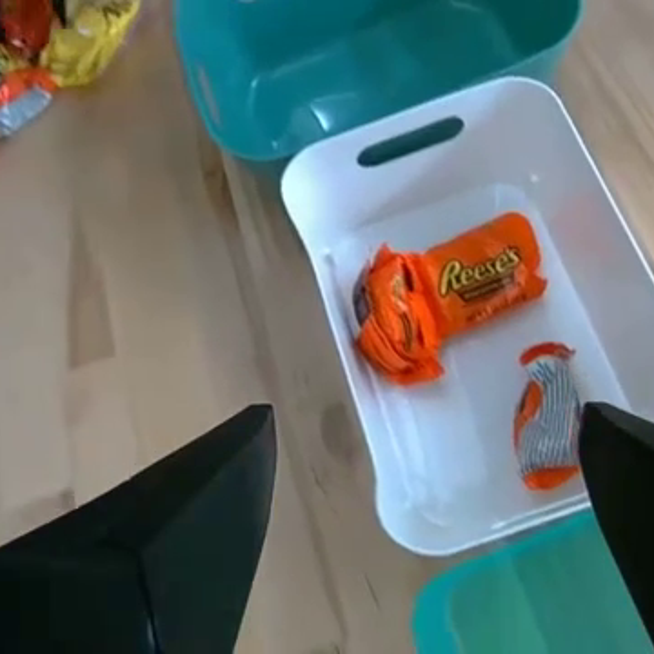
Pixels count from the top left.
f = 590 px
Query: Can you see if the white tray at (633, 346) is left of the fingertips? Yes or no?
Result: No
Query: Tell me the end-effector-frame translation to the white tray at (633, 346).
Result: Right: 108 mm / down: 50 mm / forward: 162 mm
